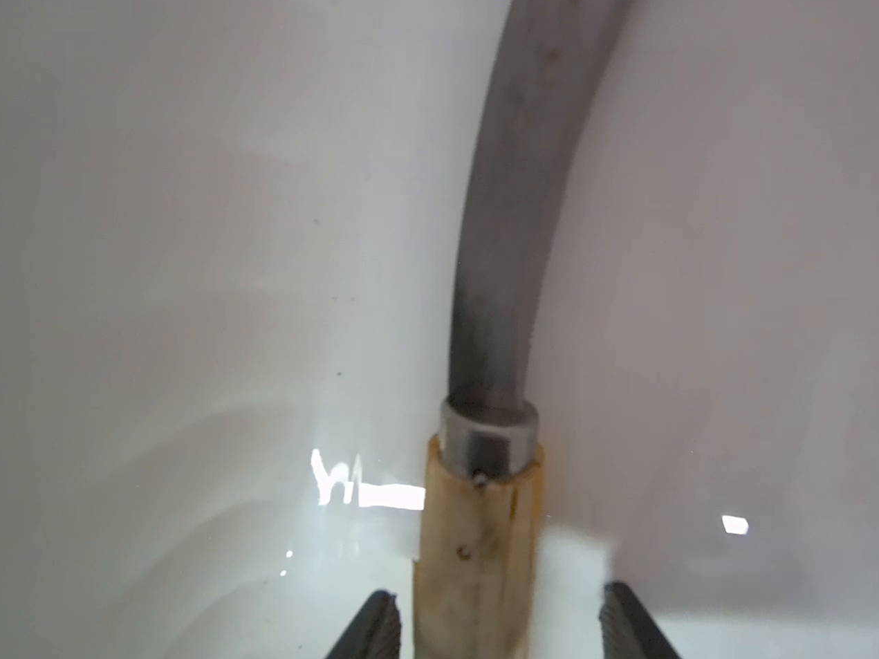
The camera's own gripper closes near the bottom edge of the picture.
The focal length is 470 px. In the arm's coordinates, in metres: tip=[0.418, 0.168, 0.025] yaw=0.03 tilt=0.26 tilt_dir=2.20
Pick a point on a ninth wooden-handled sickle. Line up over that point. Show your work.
Ninth wooden-handled sickle: at (477, 540)
Where the gripper would land: (505, 619)
Gap right in the picture ≈ -0.002 m
Gap up in the picture ≈ 0.029 m
Picture right, in the arm's axes = (cos(yaw), sin(yaw)) = (cos(0.03), sin(0.03)) = (1.000, 0.030)
Picture up, in the arm's axes = (-sin(yaw), cos(yaw)) = (-0.030, 1.000)
Move = gap right * picture right + gap up * picture up = -0.002 * (1.000, 0.030) + 0.029 * (-0.030, 1.000) = (-0.003, 0.029) m
Goal = tip + move = (0.418, 0.168) + (-0.003, 0.029) = (0.415, 0.197) m
Length of the move = sqrt((-0.003)^2 + 0.029^2) = 0.029 m
Already lined up (within 0.02 m)? 0.029 >= 0.02, so no
